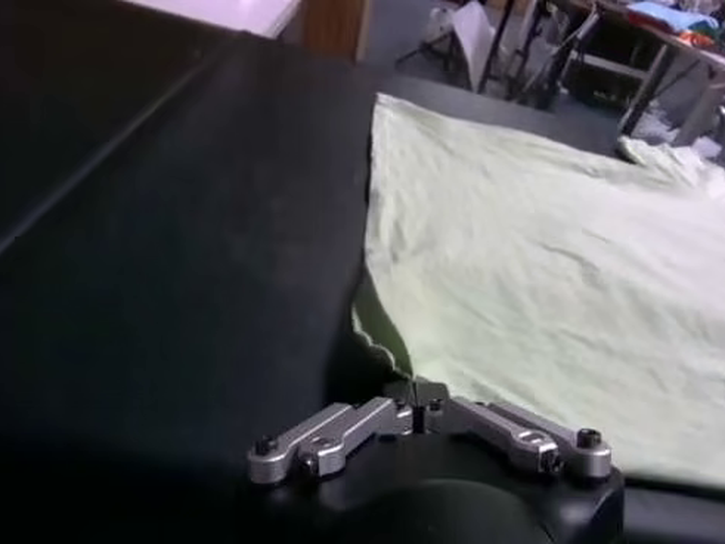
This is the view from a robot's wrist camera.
Determine the distance from pixel x=89, y=150 to pixel x=451, y=232.
A: 0.271 meters
B: 0.128 meters
Answer: A
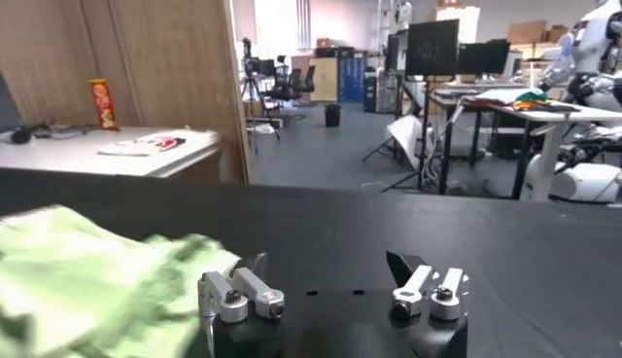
Determine the distance from pixel x=336, y=236 to pixel x=220, y=80.
A: 0.561 meters
B: 0.255 meters
C: 1.234 meters
Answer: C
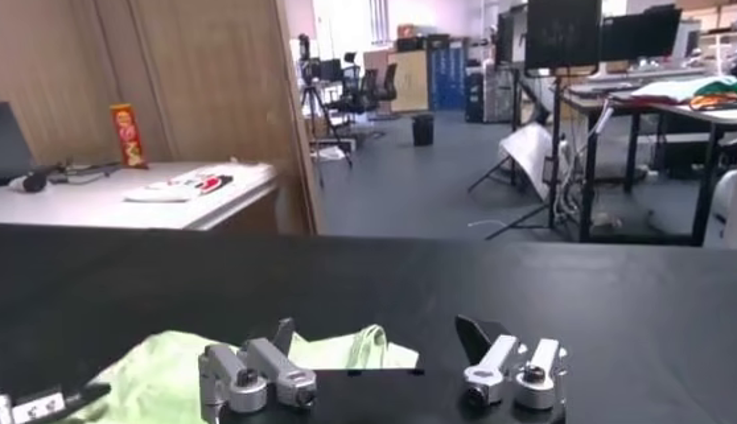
Determine the distance from pixel x=682, y=213 to pixel x=441, y=171.
A: 1.925 meters
B: 1.131 meters
C: 3.276 meters
D: 0.665 meters
Answer: A
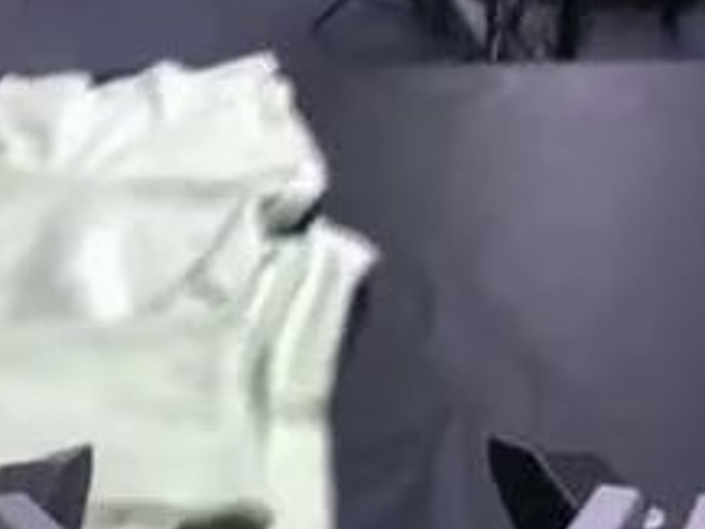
Determine the distance from pixel x=462, y=365 to pixel x=323, y=475.
A: 0.166 meters
B: 0.111 meters
C: 0.074 meters
Answer: C
